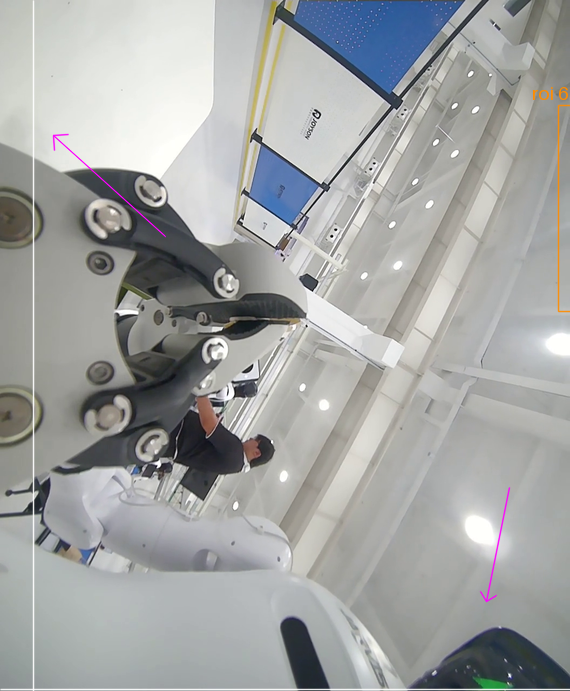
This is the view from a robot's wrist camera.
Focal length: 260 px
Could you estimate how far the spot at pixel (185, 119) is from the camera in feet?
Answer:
1.8 feet.
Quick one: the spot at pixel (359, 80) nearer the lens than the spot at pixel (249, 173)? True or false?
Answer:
True.
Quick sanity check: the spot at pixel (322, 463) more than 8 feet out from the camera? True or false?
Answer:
True.
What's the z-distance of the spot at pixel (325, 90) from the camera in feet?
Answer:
7.1 feet.
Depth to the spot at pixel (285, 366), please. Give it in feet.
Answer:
20.7 feet.
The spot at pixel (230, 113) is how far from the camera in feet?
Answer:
7.1 feet.
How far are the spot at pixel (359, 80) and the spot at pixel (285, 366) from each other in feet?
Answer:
17.4 feet.
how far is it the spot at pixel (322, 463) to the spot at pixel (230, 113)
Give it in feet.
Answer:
16.4 feet.
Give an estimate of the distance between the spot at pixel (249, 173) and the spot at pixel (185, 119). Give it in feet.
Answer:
12.9 feet.
